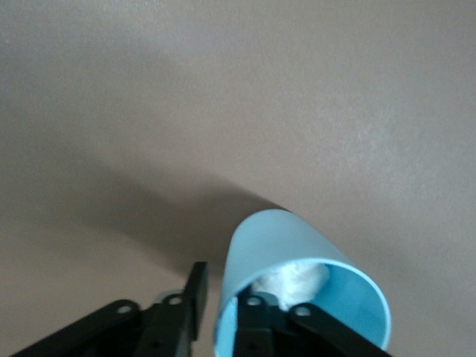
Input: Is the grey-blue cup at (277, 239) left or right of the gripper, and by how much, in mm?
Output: Right 28 mm
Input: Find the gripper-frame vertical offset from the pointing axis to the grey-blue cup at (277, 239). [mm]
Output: Up 35 mm
